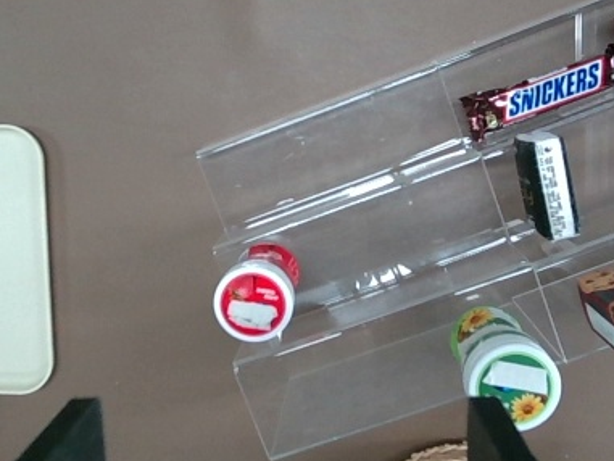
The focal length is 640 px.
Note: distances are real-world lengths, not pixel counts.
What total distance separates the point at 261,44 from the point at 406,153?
0.163 m

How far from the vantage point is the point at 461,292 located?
1.877 ft

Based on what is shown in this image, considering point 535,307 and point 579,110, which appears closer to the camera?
point 535,307

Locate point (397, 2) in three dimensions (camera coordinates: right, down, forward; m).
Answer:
(0.079, -0.200, 0.546)

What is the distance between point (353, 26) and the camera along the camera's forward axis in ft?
1.812

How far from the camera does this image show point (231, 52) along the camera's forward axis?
0.565m

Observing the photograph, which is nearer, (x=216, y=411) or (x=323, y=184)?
(x=323, y=184)

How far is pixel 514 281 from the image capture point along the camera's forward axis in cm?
54.4

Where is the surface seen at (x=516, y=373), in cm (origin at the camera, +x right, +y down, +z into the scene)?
(11.4, 7.7, 35.1)

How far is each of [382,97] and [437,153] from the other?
2.78 inches

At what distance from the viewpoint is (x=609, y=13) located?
1.744 ft

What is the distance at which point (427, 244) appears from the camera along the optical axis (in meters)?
0.588

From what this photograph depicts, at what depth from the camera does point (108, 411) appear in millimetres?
637

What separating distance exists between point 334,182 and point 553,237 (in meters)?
0.206

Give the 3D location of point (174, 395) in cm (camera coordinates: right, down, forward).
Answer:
(-12.6, 15.8, 63.4)

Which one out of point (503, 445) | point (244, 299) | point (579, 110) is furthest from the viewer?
point (579, 110)

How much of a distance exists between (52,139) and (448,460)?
1.520 feet

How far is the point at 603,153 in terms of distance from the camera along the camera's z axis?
0.556m

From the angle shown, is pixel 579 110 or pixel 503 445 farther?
pixel 579 110

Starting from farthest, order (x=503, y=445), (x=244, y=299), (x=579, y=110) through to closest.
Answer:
(x=579, y=110), (x=244, y=299), (x=503, y=445)

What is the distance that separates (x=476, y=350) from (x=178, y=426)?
1.215ft

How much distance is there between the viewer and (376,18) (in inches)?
21.65

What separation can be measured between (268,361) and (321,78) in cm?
25.1
